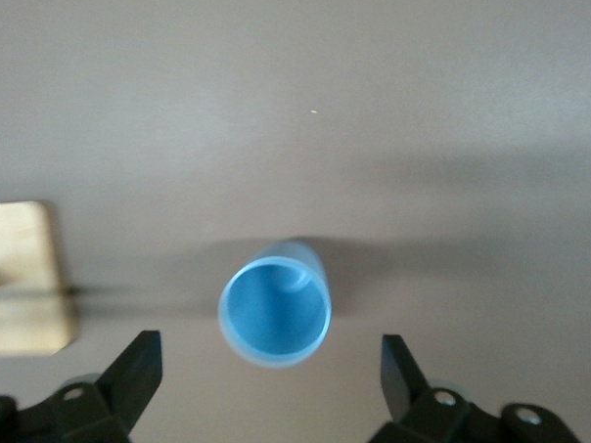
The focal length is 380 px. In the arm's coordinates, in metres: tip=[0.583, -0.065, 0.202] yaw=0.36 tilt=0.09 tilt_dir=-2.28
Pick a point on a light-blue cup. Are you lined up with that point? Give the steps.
Light-blue cup: pixel (274, 305)
Where the gripper would land: (301, 251)
Error right in the picture ≈ -0.024 m
Error up in the picture ≈ -0.047 m
Picture right, in the arm's axes = (cos(yaw), sin(yaw)) = (cos(0.36), sin(0.36)) = (0.936, 0.352)
Picture up, in the arm's axes = (-sin(yaw), cos(yaw)) = (-0.352, 0.936)
Move = error right × picture right + error up × picture up = -0.024 × (0.936, 0.352) + (-0.047) × (-0.352, 0.936) = (-0.006, -0.052) m
Target = tip + move = (0.583, -0.065) + (-0.006, -0.052) = (0.577, -0.117) m
Distance to move = √((-0.006)² + (-0.052)²) = 0.052 m
Lined up (within 0.02 m)? 0.052 ≥ 0.02, so no
